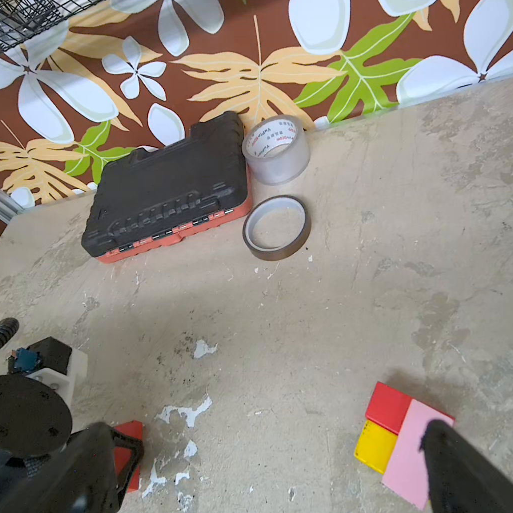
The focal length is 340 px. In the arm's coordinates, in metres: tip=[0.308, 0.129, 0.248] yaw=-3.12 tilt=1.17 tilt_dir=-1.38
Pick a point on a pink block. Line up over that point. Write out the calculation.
Pink block: at (403, 478)
Going straight down, the gripper lands at: (372, 503)
Offset right in the picture ≈ 0.029 m
Offset up in the picture ≈ 0.009 m
Picture right, in the arm's axes = (cos(yaw), sin(yaw)) = (cos(-3.12), sin(-3.12)) = (-1.000, -0.022)
Picture up, in the arm's axes = (-sin(yaw), cos(yaw)) = (0.022, -1.000)
Move = offset right * picture right + offset up * picture up = 0.029 * (-1.000, -0.022) + 0.009 * (0.022, -1.000) = (-0.029, -0.010) m
Target = tip + move = (0.308, 0.129) + (-0.029, -0.010) = (0.279, 0.119) m
Length of the move = sqrt((-0.029)^2 + (-0.010)^2) = 0.031 m
Lined up already (within 0.02 m)? 0.031 >= 0.02, so no
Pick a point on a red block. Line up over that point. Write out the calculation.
Red block: at (387, 407)
Going straight down, the gripper lands at: (372, 503)
Offset right in the picture ≈ 0.027 m
Offset up in the picture ≈ 0.056 m
Picture right, in the arm's axes = (cos(yaw), sin(yaw)) = (cos(-3.12), sin(-3.12)) = (-1.000, -0.022)
Picture up, in the arm's axes = (-sin(yaw), cos(yaw)) = (0.022, -1.000)
Move = offset right * picture right + offset up * picture up = 0.027 * (-1.000, -0.022) + 0.056 * (0.022, -1.000) = (-0.026, -0.057) m
Target = tip + move = (0.308, 0.129) + (-0.026, -0.057) = (0.282, 0.072) m
Length of the move = sqrt((-0.026)^2 + (-0.057)^2) = 0.063 m
Lined up already (within 0.02 m)? 0.063 >= 0.02, so no
